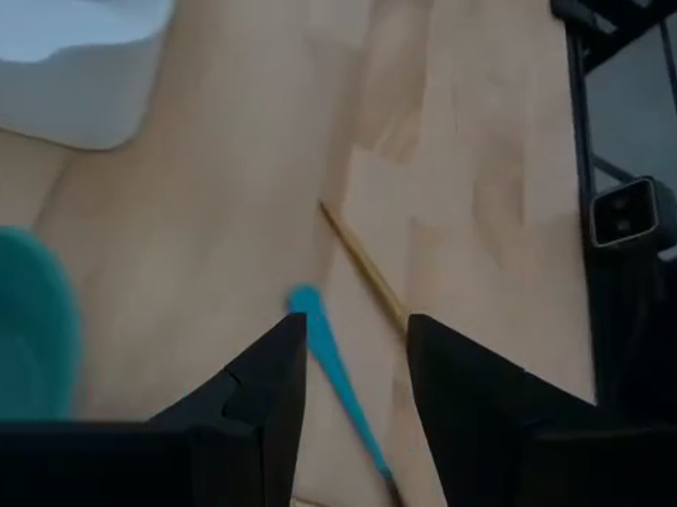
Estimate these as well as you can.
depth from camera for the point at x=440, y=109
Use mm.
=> ~329mm
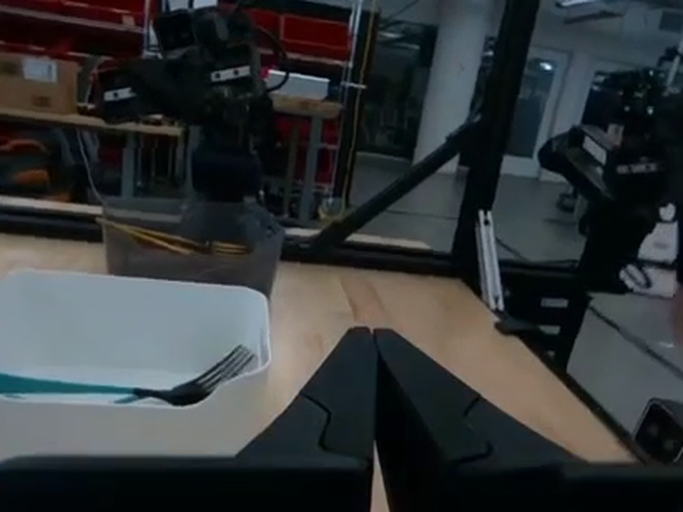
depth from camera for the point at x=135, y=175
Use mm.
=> ~3048mm
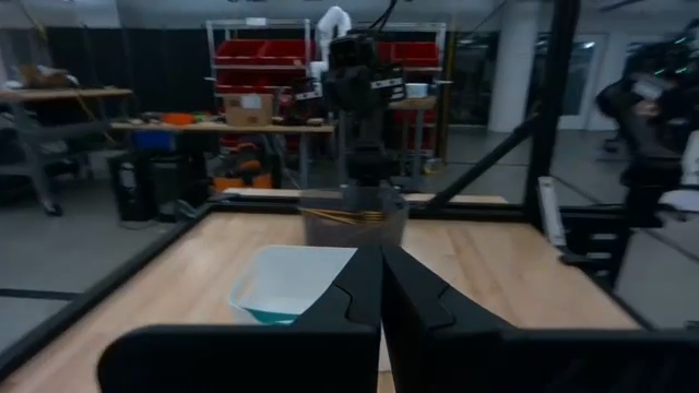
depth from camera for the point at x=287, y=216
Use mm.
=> ~799mm
